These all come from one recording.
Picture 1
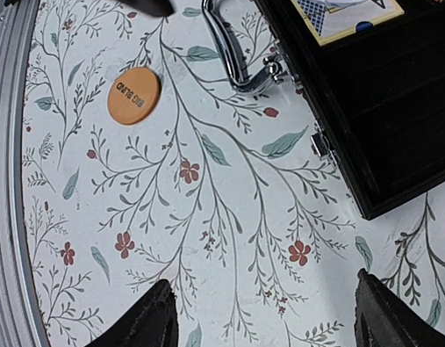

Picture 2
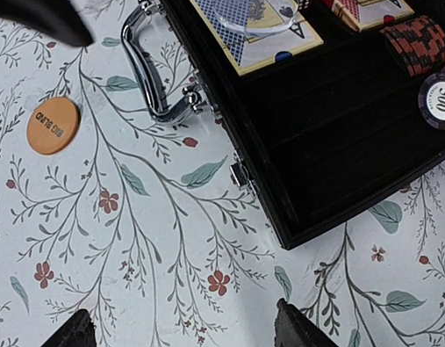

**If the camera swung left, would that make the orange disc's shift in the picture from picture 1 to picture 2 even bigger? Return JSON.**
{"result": "no"}

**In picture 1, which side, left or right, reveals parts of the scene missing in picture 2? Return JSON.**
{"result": "left"}

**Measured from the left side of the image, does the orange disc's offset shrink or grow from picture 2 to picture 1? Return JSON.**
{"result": "grow"}

